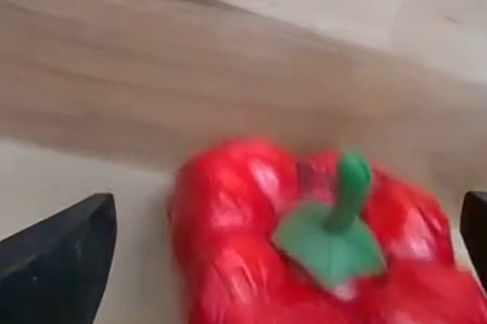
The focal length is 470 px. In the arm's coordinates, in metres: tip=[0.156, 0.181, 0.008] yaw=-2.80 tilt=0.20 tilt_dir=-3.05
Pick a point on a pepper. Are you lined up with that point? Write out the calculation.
Pepper: at (336, 307)
Going straight down, the gripper lands at: (300, 213)
Gap right in the picture ≈ 0.002 m
Gap up in the picture ≈ -0.009 m
Picture right, in the arm's axes = (cos(yaw), sin(yaw)) = (cos(-2.80), sin(-2.80)) = (-0.942, -0.335)
Picture up, in the arm's axes = (-sin(yaw), cos(yaw)) = (0.335, -0.942)
Move = gap right × picture right + gap up × picture up = 0.002 × (-0.942, -0.335) + (-0.009) × (0.335, -0.942) = (-0.005, 0.008) m
Target = tip + move = (0.156, 0.181) + (-0.005, 0.008) = (0.151, 0.189) m
Distance to move = √((-0.005)² + 0.008²) = 0.009 m
Lined up (within 0.02 m)? 0.009 < 0.02, so yes
